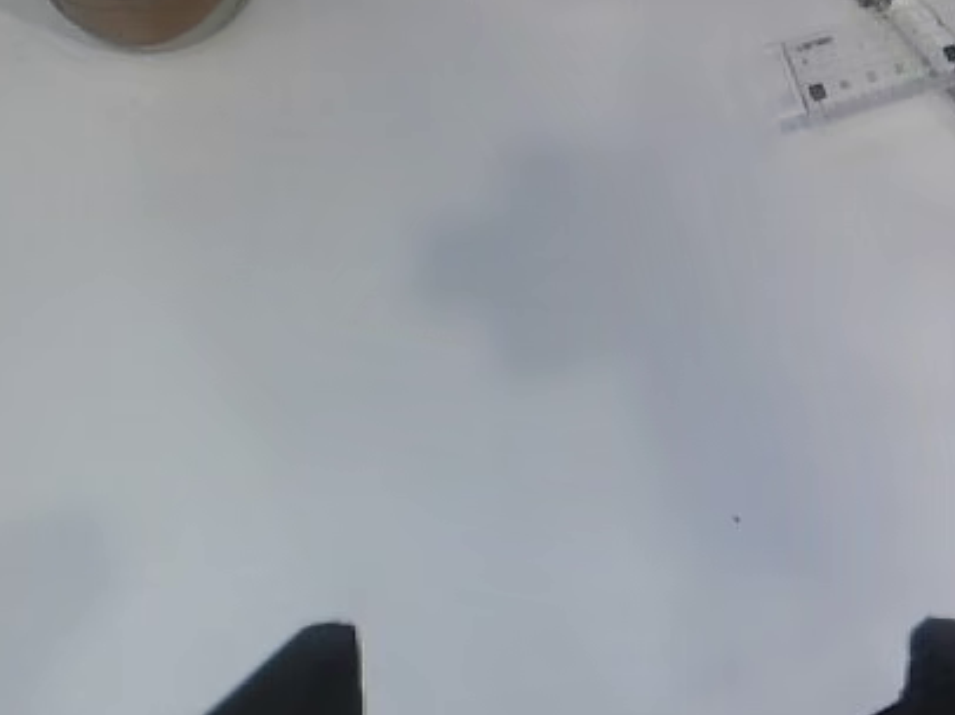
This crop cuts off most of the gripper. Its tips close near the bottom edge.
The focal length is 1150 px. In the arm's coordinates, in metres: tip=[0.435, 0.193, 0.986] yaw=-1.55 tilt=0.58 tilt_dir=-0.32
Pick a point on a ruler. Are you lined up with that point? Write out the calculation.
Ruler: pixel (843, 71)
Spot straight below the gripper: (460, 638)
Gap right in the image ≈ 0.117 m
Gap up in the image ≈ 0.180 m
Image right, in the arm's axes = (cos(yaw), sin(yaw)) = (cos(-1.55), sin(-1.55)) = (0.021, -1.000)
Image up, in the arm's axes = (-sin(yaw), cos(yaw)) = (1.000, 0.021)
Move = gap right × image right + gap up × image up = 0.117 × (0.021, -1.000) + 0.180 × (1.000, 0.021) = (0.182, -0.113) m
Target = tip + move = (0.435, 0.193) + (0.182, -0.113) = (0.617, 0.080) m
Length of the move = √(0.182² + (-0.113)²) = 0.214 m
Lined up (within 0.02 m)? 0.214 ≥ 0.02, so no
